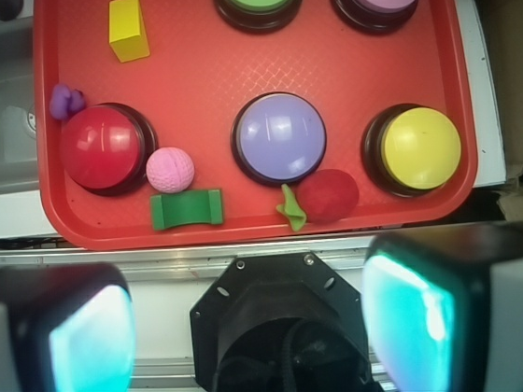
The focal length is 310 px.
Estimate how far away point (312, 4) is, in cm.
32.7
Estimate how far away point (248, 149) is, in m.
0.297
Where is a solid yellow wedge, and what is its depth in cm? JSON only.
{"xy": [128, 28], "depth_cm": 30.1}
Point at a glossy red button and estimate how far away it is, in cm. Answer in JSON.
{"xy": [104, 146], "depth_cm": 28.7}
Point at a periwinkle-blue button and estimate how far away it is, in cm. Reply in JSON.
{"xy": [280, 138], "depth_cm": 29.3}
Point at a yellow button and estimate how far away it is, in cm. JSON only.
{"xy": [420, 147], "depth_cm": 28.5}
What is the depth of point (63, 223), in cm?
30.6
